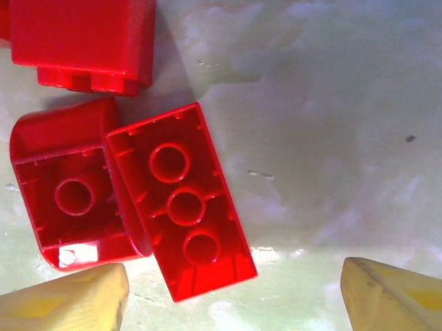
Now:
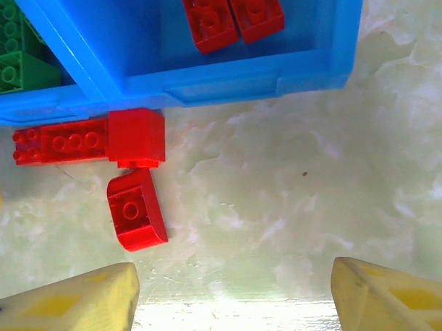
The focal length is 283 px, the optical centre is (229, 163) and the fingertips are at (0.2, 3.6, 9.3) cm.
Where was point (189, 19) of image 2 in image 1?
out of view
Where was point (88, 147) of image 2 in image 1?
out of view
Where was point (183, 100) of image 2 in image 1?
out of view
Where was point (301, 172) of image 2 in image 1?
[405, 135]
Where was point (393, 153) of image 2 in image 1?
out of view
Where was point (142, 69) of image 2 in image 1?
out of view
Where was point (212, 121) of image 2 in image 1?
[256, 2]
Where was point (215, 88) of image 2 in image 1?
out of view
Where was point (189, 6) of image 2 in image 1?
out of view
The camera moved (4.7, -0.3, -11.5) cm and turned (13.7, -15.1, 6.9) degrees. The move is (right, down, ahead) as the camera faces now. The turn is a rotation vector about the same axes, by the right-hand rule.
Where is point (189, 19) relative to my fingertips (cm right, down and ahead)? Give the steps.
In image 1: out of view, so can't triangulate
Depth by eye ≈ 21.1 cm
Right of the camera ≈ -3.0 cm
Down from the camera ≈ -10.9 cm
From the fingertips = (right, down, depth) − fingertips = (-3.0, -10.9, 21.1) − (0.2, 3.6, 9.3) = (-3.2, -14.5, 11.8) cm
Would the fingertips close on that exact spot? no
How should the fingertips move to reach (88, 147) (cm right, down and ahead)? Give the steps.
In image 1: out of view, so can't triangulate
Depth by eye ≈ 22.7 cm
Right of the camera = (x − centre x) × depth ÷ focal length = (88 − 229) × 22.7 ÷ 283 = -11.3 cm
Down from the camera = (y − centre y) × depth ÷ focal length = (147 − 163) × 22.7 ÷ 283 = -1.3 cm
From the fingertips = (right, down, depth) − fingertips = (-11.3, -1.3, 22.7) − (0.2, 3.6, 9.3) = (-11.5, -4.9, 13.4) cm
Would the fingertips close on that exact spot? no
